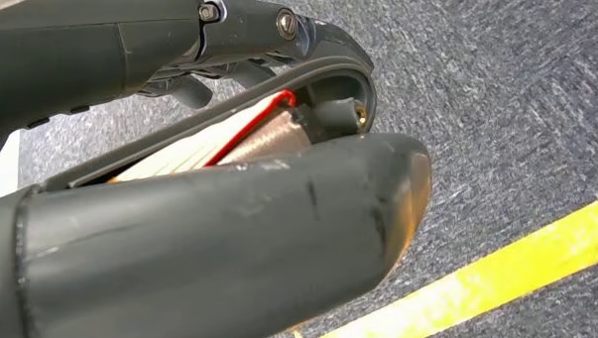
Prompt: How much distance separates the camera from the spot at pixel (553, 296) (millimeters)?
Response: 499 millimeters

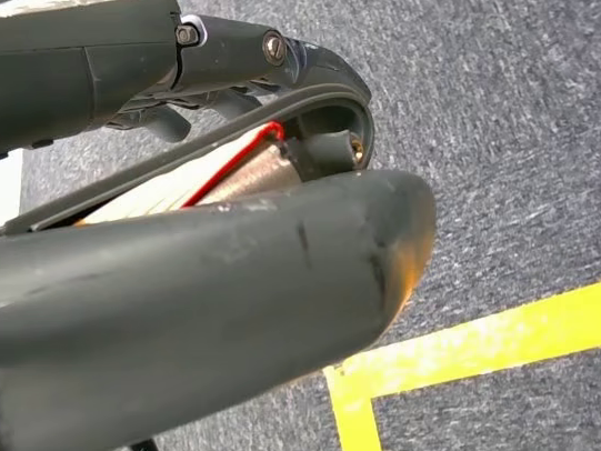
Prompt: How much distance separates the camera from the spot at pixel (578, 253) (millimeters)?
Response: 523 millimeters

